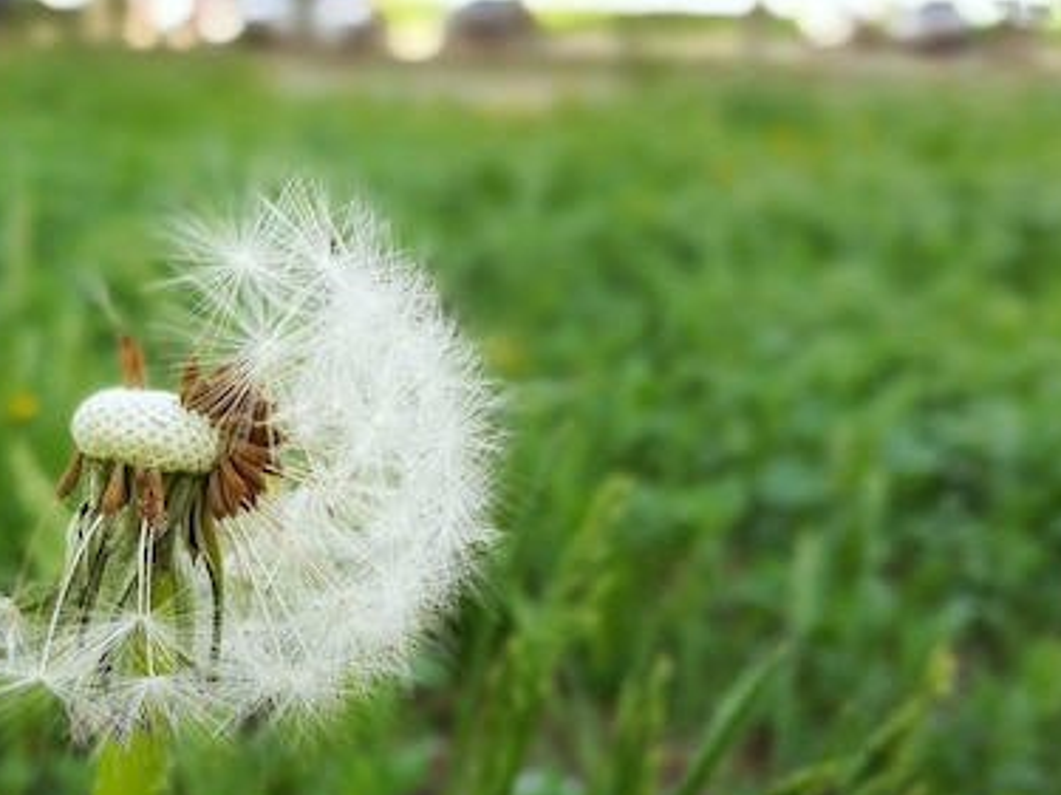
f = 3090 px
**Question:** Looking at the picture, what's the actual width of the white dandelion puff? I need it in inches.
**Answer:** 1.7 inches.

